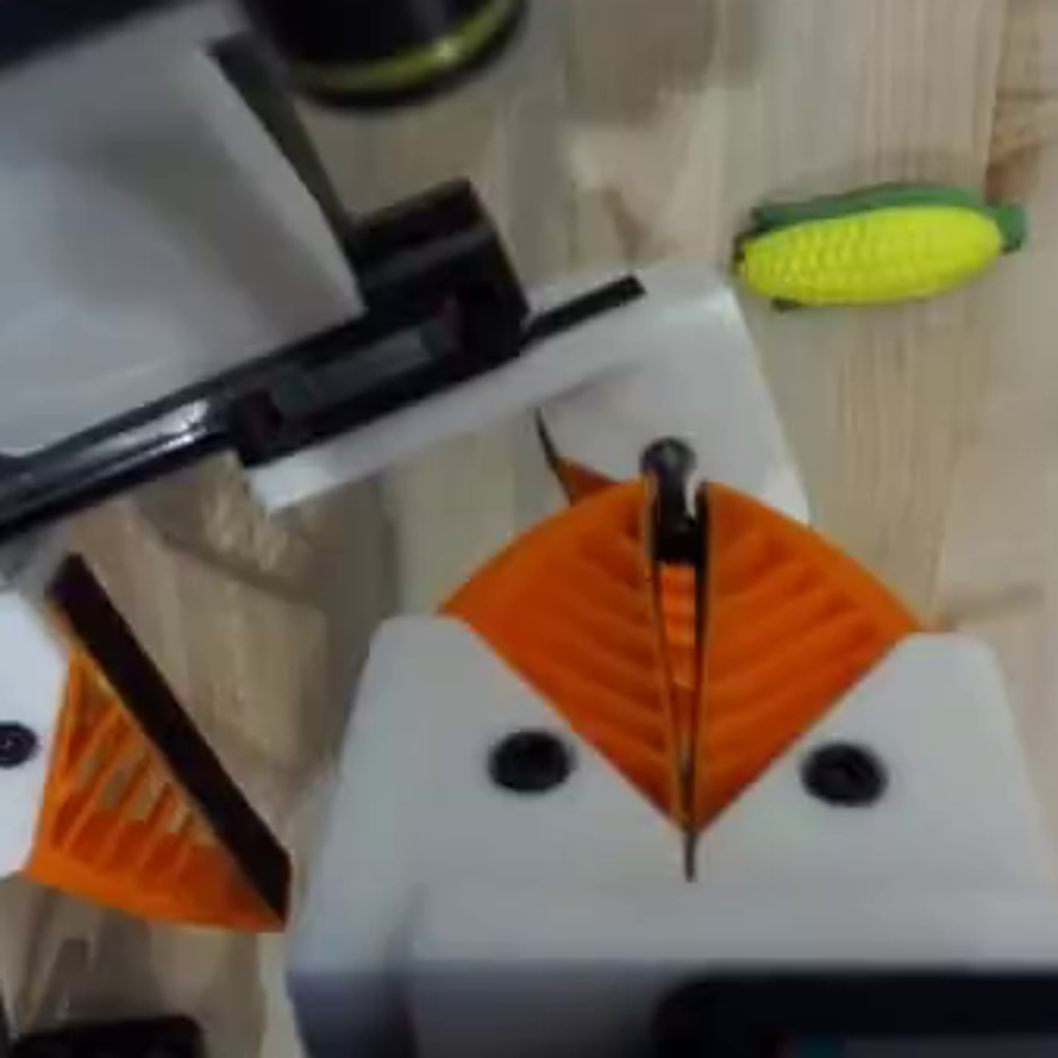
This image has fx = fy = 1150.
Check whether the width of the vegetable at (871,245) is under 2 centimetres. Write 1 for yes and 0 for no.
0
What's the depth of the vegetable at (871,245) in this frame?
35.8 centimetres
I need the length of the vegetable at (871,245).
9.6 centimetres
